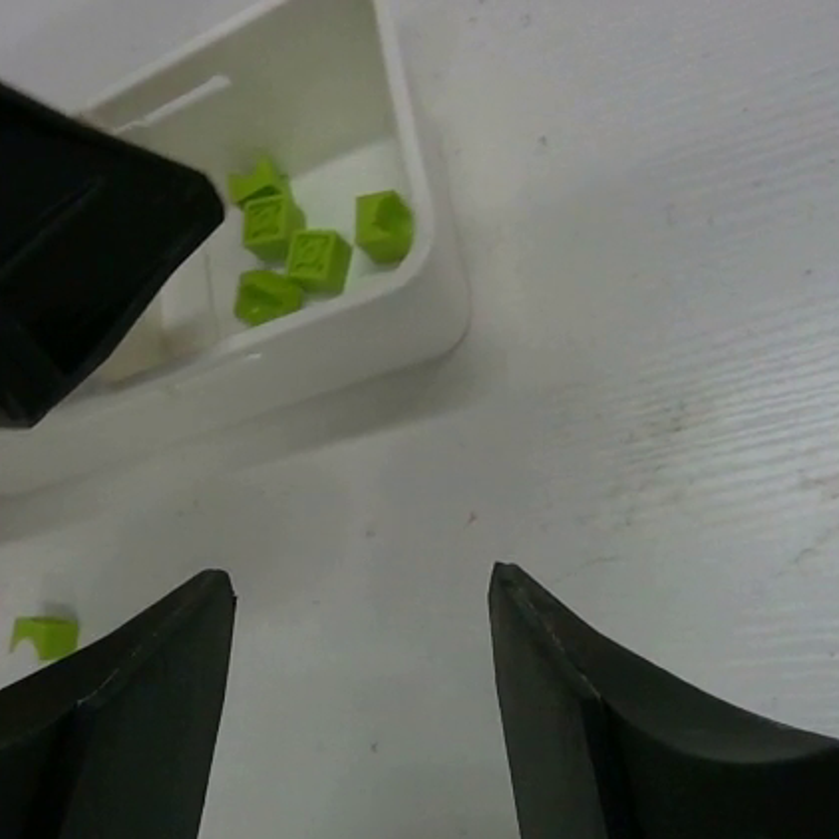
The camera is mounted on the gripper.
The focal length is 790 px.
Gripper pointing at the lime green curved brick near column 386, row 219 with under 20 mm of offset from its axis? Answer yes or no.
Yes.

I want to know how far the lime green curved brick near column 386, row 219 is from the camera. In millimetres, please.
242 mm.

